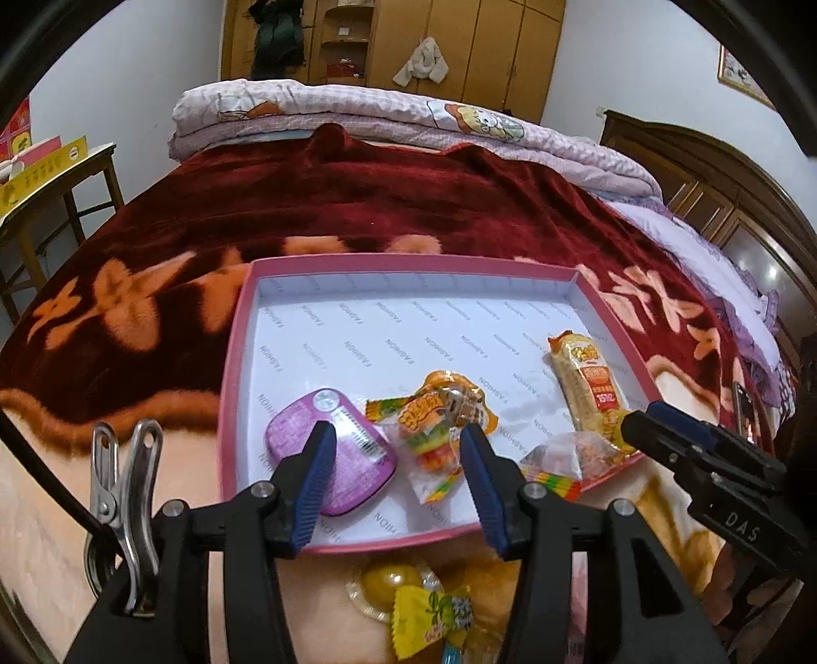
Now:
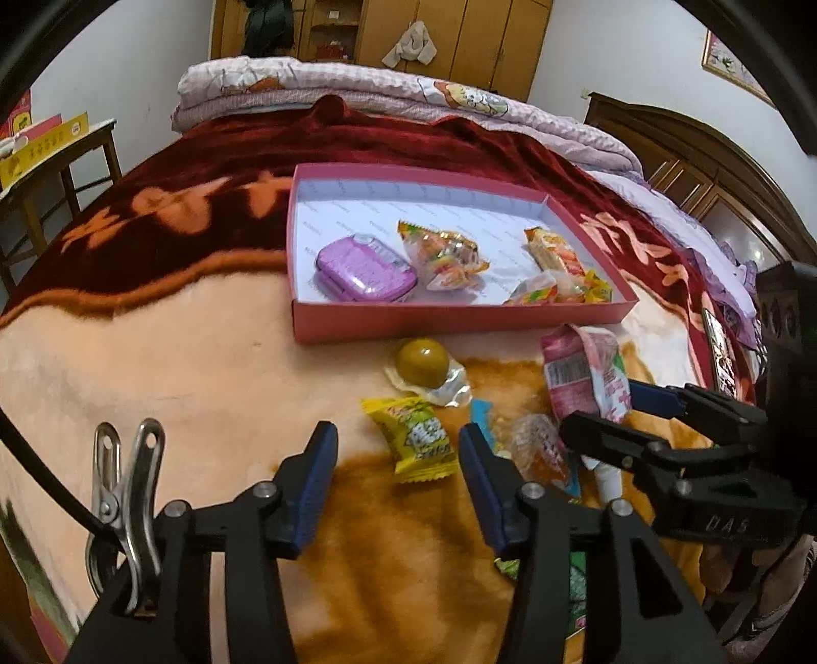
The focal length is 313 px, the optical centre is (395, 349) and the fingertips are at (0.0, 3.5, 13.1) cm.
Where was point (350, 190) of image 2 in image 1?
[326, 286]
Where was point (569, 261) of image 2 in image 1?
[601, 389]
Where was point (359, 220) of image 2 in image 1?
[333, 341]
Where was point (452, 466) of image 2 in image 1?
out of view
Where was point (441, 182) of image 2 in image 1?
[444, 268]
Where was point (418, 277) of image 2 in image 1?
[397, 466]
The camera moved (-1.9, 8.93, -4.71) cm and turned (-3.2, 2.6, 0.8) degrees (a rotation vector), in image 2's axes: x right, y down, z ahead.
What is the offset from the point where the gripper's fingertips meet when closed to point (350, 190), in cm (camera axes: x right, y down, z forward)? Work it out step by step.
In image 1: (326, 286)
Lens distortion: too large to triangulate
Depth ≈ 25.8 cm
Right of the camera ≈ -4.1 cm
Down from the camera ≈ -14.5 cm
From the fingertips = (right, down, depth) − fingertips = (-4.1, -14.5, 25.8) − (0.0, 3.5, 13.1) = (-4.1, -18.0, 12.7) cm
Is that point where the fingertips would close? no
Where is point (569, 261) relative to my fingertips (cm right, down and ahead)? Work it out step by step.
In image 1: (601, 389)
Lens distortion: too large to triangulate
Depth ≈ 23.0 cm
Right of the camera ≈ 14.9 cm
Down from the camera ≈ -7.5 cm
From the fingertips = (right, down, depth) − fingertips = (14.9, -7.5, 23.0) − (0.0, 3.5, 13.1) = (14.9, -11.0, 9.9) cm
Is that point where the fingertips would close? no
